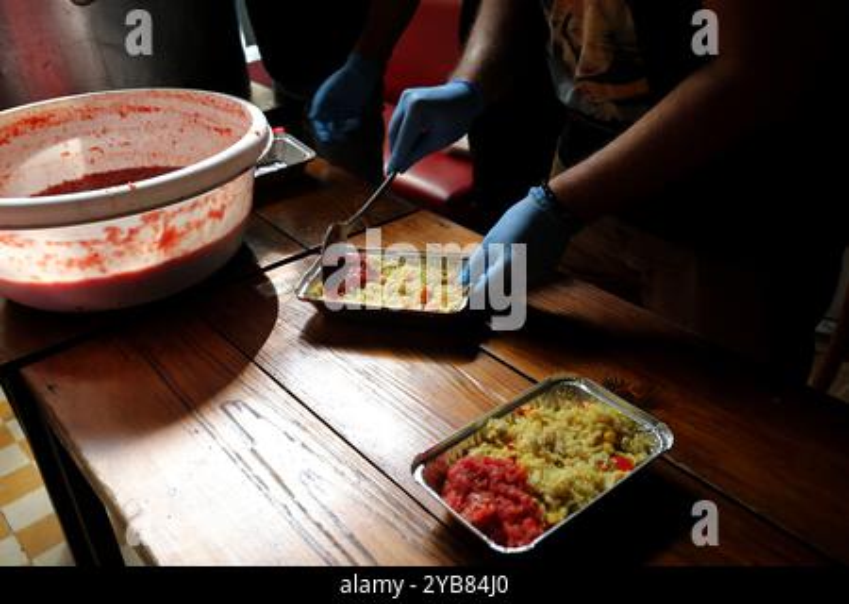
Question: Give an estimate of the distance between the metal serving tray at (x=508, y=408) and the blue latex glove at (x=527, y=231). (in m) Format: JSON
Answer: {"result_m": 0.25}

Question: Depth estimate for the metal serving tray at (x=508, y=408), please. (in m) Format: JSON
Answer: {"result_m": 0.86}

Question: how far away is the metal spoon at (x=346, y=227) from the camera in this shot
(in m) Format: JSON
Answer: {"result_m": 1.12}

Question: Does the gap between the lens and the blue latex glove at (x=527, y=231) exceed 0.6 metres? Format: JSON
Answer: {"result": true}

